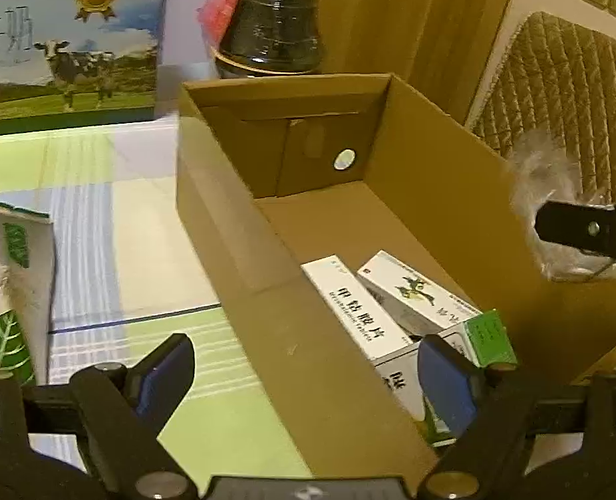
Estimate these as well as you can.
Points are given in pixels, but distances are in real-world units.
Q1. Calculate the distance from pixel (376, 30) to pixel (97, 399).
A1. approximately 83.3 cm

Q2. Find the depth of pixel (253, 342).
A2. approximately 33.0 cm

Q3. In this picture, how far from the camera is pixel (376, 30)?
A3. approximately 79.5 cm

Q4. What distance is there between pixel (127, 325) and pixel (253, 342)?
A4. approximately 9.9 cm

